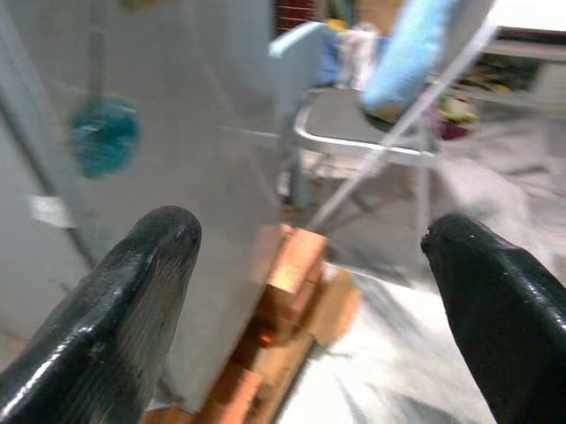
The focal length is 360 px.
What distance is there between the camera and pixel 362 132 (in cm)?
93.4

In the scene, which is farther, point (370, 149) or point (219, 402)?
point (370, 149)

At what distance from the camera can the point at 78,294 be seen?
0.061 m

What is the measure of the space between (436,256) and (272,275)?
2.474ft

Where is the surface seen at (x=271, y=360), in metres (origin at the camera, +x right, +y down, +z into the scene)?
(-0.024, 0.364, 0.854)

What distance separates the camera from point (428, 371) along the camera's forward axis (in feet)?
2.778

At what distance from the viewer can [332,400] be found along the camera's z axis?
80.2 centimetres

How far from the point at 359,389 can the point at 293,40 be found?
829 millimetres

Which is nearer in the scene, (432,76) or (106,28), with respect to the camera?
(106,28)

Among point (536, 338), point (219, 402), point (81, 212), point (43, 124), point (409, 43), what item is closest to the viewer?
point (536, 338)

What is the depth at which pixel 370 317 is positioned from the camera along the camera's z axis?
0.953m

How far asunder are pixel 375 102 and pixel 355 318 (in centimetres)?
57.4

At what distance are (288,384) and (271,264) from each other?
283 millimetres

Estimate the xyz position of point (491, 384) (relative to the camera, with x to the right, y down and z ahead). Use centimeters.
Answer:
(4.4, 3.7, 7.5)

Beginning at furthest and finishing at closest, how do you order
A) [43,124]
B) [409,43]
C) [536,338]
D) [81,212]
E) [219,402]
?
1. [409,43]
2. [219,402]
3. [81,212]
4. [43,124]
5. [536,338]

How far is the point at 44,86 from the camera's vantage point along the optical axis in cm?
26.8

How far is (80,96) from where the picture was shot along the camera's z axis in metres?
0.294

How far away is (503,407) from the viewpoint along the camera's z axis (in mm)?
72

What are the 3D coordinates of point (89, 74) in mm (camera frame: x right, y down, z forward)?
(-160, -113, 298)

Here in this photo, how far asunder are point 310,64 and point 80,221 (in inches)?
32.87

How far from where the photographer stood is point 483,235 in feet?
0.267

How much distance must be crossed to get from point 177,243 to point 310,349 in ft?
2.884

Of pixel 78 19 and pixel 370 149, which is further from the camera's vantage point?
pixel 370 149
